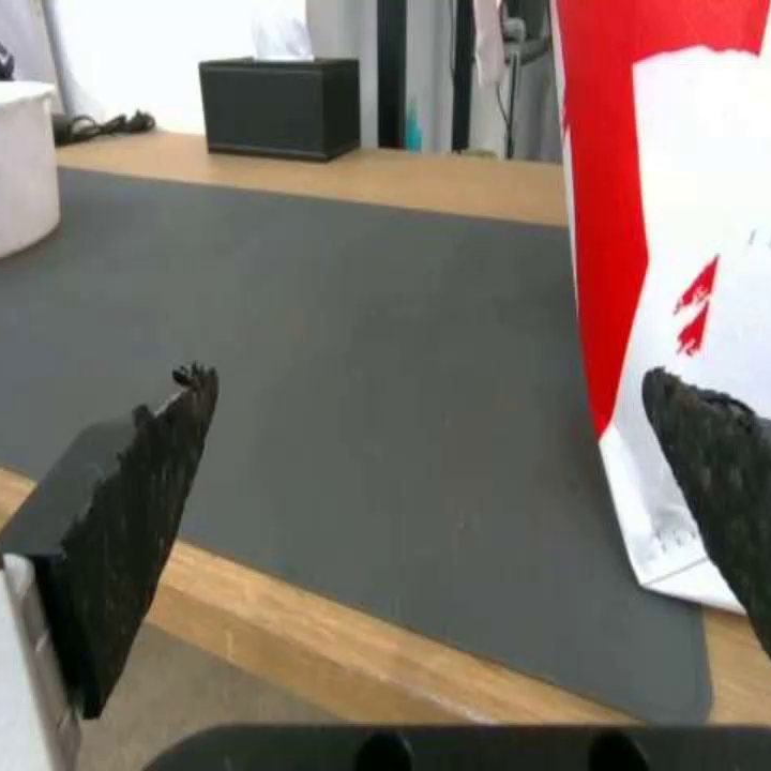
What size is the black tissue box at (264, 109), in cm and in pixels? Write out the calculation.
Actual span ≈ 22.9 cm
Edge pixels: (203, 109), (359, 109)
Apparent span = 359 - 203 = 156 px
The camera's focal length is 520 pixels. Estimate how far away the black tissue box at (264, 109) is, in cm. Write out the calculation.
Depth = focal length * actual span / apparent span = 520 * 22.9 / 156 = 76.3 cm
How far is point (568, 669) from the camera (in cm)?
17.6
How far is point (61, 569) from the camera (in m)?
0.072
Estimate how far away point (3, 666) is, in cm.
6.0
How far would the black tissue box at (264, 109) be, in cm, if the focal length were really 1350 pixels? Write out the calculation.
Depth = focal length * actual span / apparent span = 1350 * 22.9 / 156 = 198.2 cm
